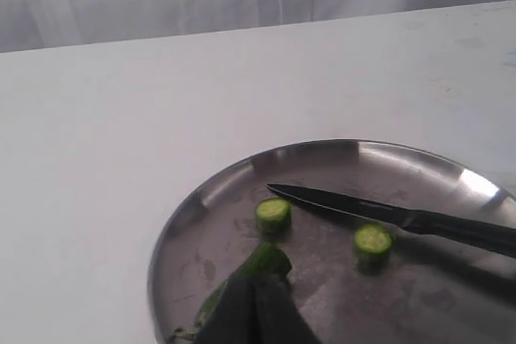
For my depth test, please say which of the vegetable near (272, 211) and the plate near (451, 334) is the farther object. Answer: vegetable
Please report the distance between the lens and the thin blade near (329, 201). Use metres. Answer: 0.372
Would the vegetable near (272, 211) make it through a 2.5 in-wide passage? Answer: Yes.
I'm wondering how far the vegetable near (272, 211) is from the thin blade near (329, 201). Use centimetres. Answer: 4.7
